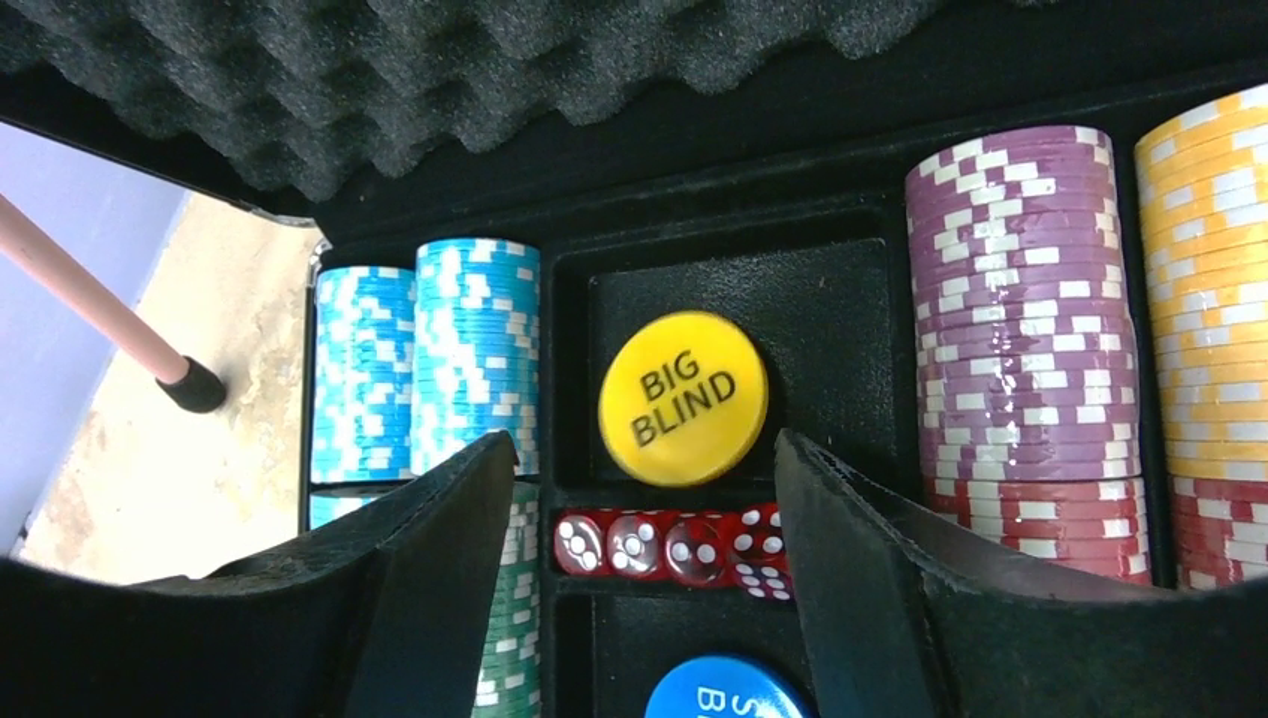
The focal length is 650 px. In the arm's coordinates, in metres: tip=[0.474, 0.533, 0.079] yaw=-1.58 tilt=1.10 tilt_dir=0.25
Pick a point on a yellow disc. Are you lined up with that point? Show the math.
Yellow disc: at (684, 392)
Going straight down, the gripper lands at: (692, 487)
Error right in the image ≈ -0.001 m
Error up in the image ≈ 0.026 m
Image right, in the arm's axes = (cos(yaw), sin(yaw)) = (cos(-1.58), sin(-1.58)) = (-0.009, -1.000)
Image up, in the arm's axes = (-sin(yaw), cos(yaw)) = (1.000, -0.009)
Move = error right × image right + error up × image up = -0.001 × (-0.009, -1.000) + 0.026 × (1.000, -0.009) = (0.026, 0.001) m
Target = tip + move = (0.474, 0.533) + (0.026, 0.001) = (0.500, 0.534) m
Distance to move = √(0.026² + 0.001²) = 0.026 m
Lined up (within 0.02 m)? 0.026 ≥ 0.02, so no
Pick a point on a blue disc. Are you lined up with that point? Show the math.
Blue disc: at (719, 687)
Going straight down, the gripper lands at: (692, 487)
Error right in the image ≈ 0.002 m
Error up in the image ≈ -0.053 m
Image right, in the arm's axes = (cos(yaw), sin(yaw)) = (cos(-1.58), sin(-1.58)) = (-0.009, -1.000)
Image up, in the arm's axes = (-sin(yaw), cos(yaw)) = (1.000, -0.009)
Move = error right × image right + error up × image up = 0.002 × (-0.009, -1.000) + (-0.053) × (1.000, -0.009) = (-0.053, -0.002) m
Target = tip + move = (0.474, 0.533) + (-0.053, -0.002) = (0.421, 0.531) m
Distance to move = √((-0.053)² + (-0.002)²) = 0.053 m
Lined up (within 0.02 m)? 0.053 ≥ 0.02, so no
